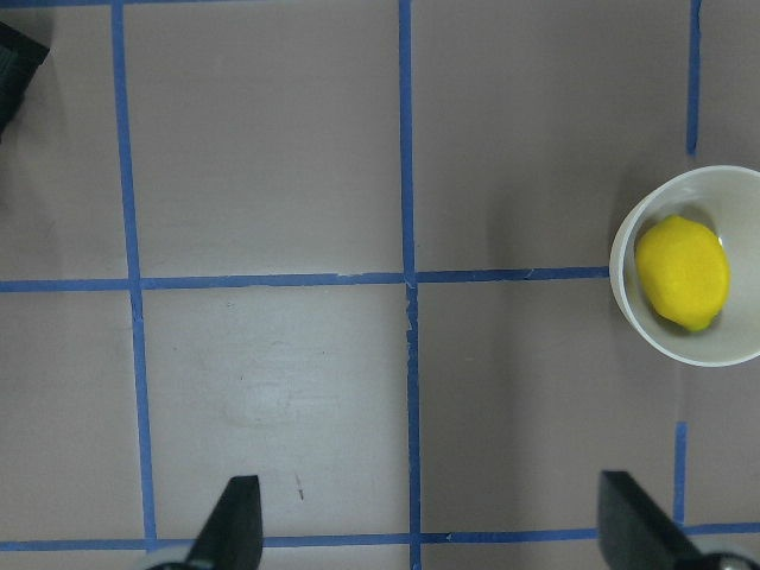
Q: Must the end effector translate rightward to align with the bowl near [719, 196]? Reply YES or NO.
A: YES
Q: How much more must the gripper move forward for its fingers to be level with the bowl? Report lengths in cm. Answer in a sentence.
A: Depth-wise, along the approach, the bowl lies in front of the fingers by 29.7 cm.
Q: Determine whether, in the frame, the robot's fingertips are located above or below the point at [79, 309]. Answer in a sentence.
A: The robot's fingertips appear below the point at [79, 309] in the frame.
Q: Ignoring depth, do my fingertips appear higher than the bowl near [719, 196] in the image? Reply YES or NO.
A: NO.
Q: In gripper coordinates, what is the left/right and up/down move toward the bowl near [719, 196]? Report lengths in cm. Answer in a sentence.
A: In the gripper's frame, pointing the fingers straight at the bowl near [719, 196] calls for a shift of 25.5 cm right and 9.8 cm up.
